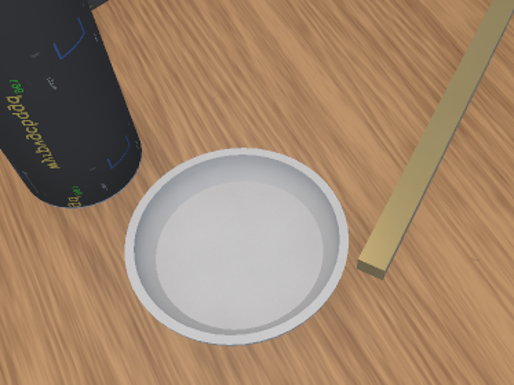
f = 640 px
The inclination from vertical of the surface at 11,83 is 0 deg.
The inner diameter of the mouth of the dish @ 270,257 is 8.2 cm.
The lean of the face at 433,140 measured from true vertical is 90 deg.
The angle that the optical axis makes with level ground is 57 deg.
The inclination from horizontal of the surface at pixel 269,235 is 0 deg.
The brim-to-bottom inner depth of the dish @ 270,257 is 1.1 cm.
